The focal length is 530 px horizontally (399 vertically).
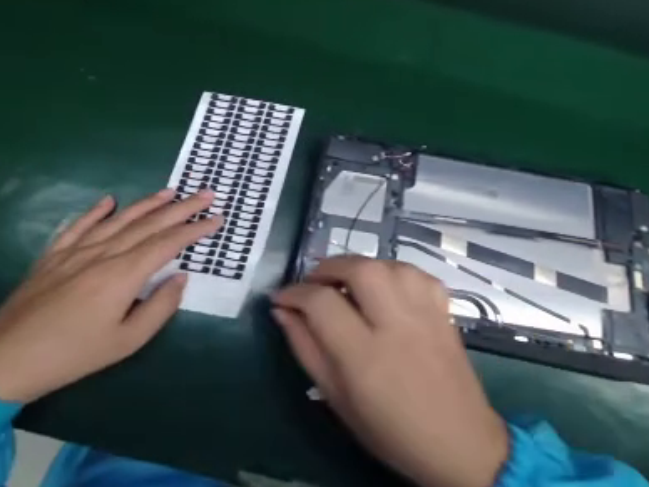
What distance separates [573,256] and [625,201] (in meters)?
0.069

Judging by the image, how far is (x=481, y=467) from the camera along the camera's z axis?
0.331 m

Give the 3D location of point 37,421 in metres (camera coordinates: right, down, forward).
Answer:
(-0.144, 0.113, 0.291)

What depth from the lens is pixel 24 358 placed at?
0.828 feet

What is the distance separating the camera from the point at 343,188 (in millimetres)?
348

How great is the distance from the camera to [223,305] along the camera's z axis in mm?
324

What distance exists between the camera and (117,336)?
10.83 inches

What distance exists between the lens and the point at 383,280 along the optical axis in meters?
0.349

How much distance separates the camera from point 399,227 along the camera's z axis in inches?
13.99

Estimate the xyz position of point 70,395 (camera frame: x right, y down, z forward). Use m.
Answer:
(-0.133, 0.100, 0.300)

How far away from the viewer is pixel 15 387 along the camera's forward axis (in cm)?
25.1

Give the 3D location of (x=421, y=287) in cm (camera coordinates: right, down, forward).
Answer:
(5.7, 3.1, 35.3)

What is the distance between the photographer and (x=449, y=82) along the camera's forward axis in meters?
0.435
